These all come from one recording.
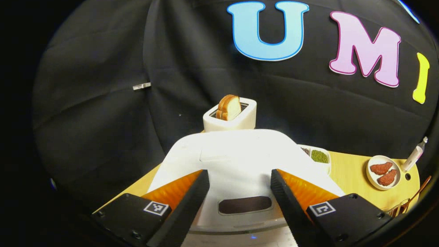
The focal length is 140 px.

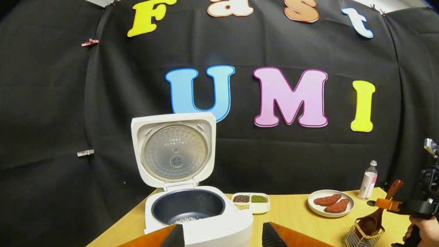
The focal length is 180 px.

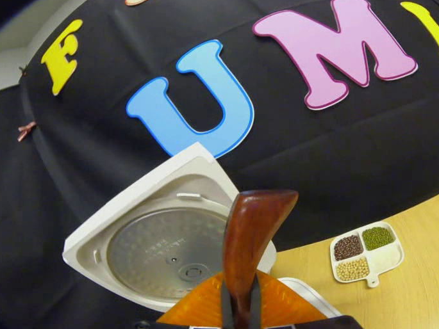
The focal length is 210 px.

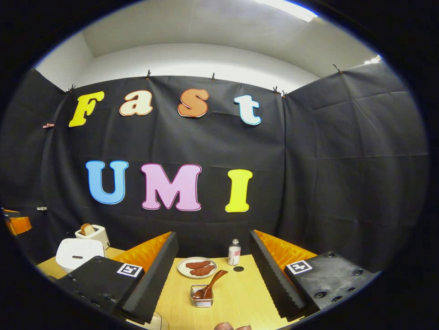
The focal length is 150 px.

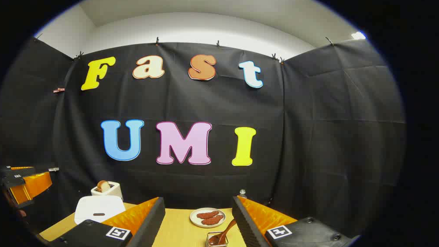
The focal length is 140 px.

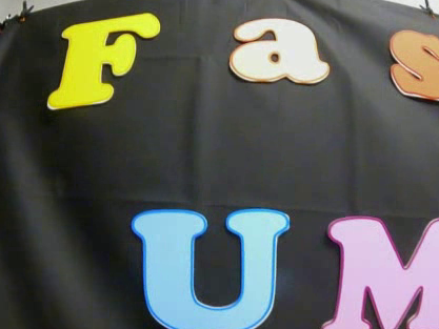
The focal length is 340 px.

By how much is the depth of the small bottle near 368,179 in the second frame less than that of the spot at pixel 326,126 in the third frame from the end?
0.270 metres
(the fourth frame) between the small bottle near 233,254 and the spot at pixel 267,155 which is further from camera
the spot at pixel 267,155
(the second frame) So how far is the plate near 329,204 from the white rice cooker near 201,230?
0.555 metres
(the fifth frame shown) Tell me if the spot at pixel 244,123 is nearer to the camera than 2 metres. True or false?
true
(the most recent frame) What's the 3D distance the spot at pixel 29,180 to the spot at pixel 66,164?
0.104 metres
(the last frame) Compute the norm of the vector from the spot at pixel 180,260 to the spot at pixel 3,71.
0.851 metres
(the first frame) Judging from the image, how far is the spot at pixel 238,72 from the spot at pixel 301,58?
0.263 metres
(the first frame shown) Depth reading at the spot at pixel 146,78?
0.723 metres
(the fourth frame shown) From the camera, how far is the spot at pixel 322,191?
0.758 metres
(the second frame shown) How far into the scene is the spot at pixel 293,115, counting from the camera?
0.766 metres
